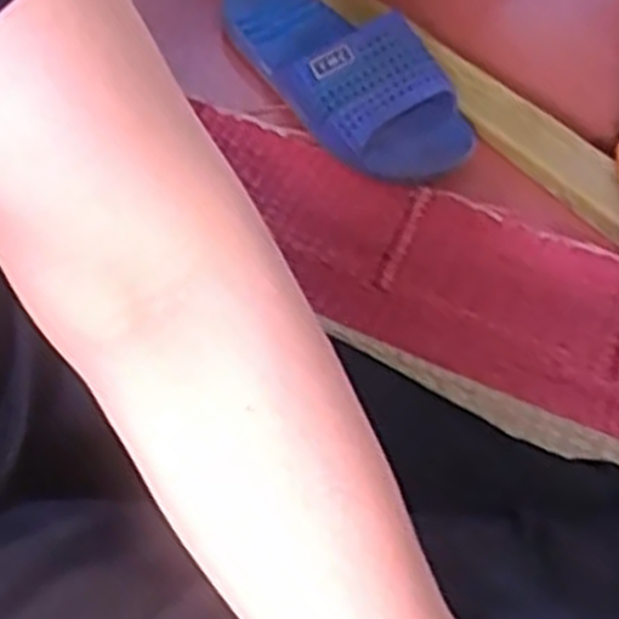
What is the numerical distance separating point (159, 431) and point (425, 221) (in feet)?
1.182

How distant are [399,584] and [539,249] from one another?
0.365 m

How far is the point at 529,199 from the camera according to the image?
2.112 feet

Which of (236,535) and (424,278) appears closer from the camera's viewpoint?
(236,535)

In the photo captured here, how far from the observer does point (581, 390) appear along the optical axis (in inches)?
22.66

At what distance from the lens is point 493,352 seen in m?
0.589

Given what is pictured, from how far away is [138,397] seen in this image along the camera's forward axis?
0.304m

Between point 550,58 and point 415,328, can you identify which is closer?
point 415,328

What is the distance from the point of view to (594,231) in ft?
2.062

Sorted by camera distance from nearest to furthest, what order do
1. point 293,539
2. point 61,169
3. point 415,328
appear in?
point 61,169 < point 293,539 < point 415,328

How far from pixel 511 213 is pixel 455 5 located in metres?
0.192

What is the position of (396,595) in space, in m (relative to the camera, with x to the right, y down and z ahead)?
(0.026, 0.087, 0.299)

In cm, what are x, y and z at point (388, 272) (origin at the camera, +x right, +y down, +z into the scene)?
(5.0, -2.4, 60.9)

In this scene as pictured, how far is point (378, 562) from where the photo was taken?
298 millimetres

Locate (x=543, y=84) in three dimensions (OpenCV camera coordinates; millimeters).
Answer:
(168, -162, 697)

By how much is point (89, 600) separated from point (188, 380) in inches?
4.51

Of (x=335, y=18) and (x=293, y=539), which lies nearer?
(x=293, y=539)

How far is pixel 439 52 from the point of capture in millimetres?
678

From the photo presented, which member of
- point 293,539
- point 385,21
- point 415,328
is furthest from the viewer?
point 385,21

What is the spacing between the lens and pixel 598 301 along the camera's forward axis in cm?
60.7

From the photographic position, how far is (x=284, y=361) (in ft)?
0.975

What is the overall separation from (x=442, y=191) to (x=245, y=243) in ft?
1.181

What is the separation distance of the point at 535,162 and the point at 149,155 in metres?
0.423
